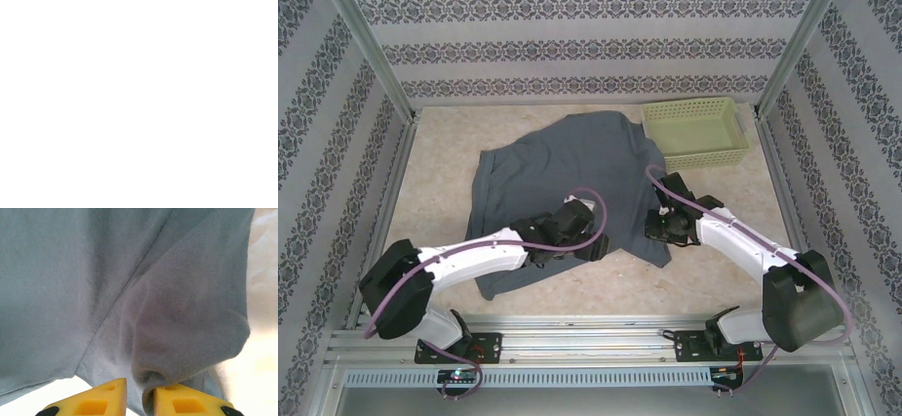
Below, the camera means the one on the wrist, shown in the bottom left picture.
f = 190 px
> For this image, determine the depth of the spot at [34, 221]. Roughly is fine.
I'd estimate 16cm.
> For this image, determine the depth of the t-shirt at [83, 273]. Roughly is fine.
I'd estimate 15cm.
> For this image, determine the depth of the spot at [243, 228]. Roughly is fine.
I'd estimate 12cm.
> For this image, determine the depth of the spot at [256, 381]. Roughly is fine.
I'd estimate 13cm.
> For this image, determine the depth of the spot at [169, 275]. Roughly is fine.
I'd estimate 12cm.
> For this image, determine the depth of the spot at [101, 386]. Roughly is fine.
I'd estimate 8cm.
